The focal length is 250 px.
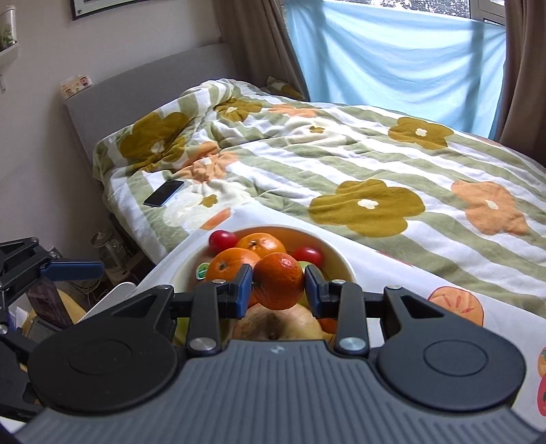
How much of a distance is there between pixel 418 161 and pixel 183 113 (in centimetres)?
87.8

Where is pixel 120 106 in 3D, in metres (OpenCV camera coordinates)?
(-0.727, -0.482, 0.960)

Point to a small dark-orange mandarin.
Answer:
(277,280)

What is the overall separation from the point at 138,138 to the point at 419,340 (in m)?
0.995

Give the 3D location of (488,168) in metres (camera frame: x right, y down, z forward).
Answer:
(0.777, -0.149, 0.677)

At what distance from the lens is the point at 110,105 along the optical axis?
91.6 cm

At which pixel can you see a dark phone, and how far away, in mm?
(163, 192), 794 mm

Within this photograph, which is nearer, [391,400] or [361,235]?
[391,400]

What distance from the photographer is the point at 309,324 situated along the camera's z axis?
178 mm

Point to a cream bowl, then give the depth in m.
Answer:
[341, 259], 0.258 m

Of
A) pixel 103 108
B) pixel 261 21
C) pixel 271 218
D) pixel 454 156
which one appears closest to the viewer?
pixel 271 218

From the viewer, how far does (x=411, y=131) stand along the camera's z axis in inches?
36.48

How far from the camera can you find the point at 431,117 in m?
1.184

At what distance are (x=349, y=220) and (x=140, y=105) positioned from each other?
1.087 meters

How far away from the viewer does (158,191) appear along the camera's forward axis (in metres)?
0.800

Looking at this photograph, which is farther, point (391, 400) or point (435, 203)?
point (435, 203)

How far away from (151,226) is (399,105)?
1388 mm

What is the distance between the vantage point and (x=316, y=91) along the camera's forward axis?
1.525 metres

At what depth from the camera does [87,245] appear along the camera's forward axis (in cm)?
106.1

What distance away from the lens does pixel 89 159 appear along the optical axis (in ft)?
2.953
